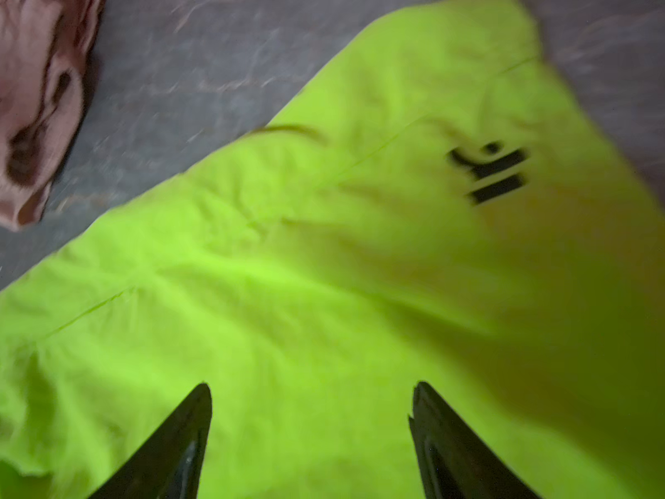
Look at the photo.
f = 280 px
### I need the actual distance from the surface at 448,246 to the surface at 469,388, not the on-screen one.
Approx. 58 mm

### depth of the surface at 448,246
Approx. 135 mm

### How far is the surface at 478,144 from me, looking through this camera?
Approx. 134 mm

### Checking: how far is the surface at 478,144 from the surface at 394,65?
Approx. 57 mm

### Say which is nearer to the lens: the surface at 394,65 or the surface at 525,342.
The surface at 525,342

